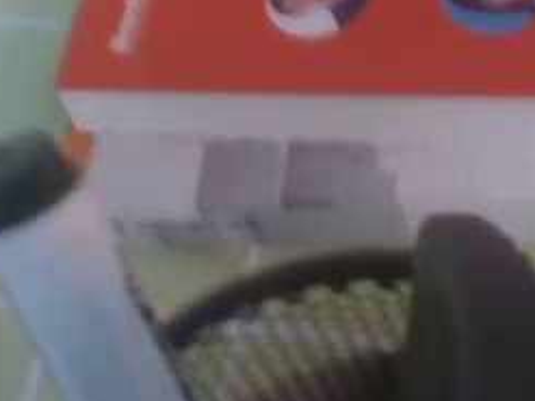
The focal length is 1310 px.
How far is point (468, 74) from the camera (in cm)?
26.7
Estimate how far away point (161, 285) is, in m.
0.302
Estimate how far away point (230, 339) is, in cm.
18.0
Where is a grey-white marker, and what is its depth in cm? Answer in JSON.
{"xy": [96, 367], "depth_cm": 15.0}
